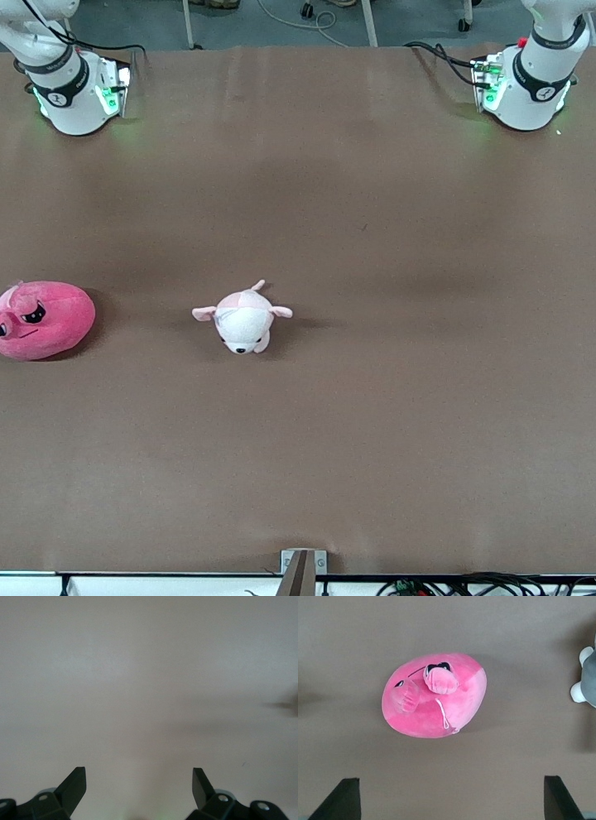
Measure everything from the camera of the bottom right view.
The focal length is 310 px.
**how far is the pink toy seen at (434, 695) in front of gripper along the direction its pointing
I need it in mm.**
306 mm

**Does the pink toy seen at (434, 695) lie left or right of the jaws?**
Left

